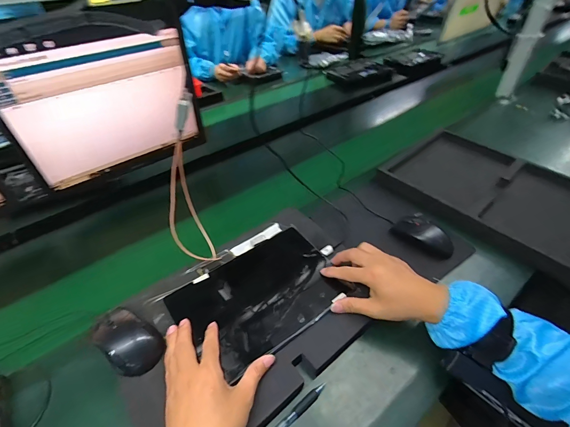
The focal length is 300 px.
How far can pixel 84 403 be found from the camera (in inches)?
15.21

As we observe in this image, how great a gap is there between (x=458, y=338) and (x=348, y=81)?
1106 millimetres

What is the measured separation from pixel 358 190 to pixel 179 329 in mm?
524

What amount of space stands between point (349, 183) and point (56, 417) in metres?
0.68

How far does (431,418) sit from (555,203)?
0.63 meters

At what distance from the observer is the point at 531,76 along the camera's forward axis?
1047 millimetres

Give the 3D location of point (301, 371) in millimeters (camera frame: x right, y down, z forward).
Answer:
(22, 212, 409)

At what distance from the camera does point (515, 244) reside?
55.3 cm

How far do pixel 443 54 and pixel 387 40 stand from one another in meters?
0.36

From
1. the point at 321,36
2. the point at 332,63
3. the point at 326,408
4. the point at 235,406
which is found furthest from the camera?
the point at 321,36

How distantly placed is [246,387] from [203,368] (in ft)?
0.19

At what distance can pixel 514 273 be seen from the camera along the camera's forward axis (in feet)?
1.77

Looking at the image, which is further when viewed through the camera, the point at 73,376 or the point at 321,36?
the point at 321,36

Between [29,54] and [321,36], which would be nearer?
[29,54]

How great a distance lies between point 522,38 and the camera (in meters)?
0.85

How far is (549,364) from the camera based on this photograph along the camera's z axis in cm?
34.6

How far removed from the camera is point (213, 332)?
40.7 centimetres

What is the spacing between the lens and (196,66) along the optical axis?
49.45 inches

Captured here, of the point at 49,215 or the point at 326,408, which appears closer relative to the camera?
the point at 326,408

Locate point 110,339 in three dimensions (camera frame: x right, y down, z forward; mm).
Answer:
(-232, 167, 403)

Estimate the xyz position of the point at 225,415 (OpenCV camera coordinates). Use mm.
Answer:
(-64, 216, 325)

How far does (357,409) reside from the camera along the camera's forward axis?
1.273ft

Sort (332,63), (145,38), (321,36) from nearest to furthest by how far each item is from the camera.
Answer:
(145,38)
(332,63)
(321,36)
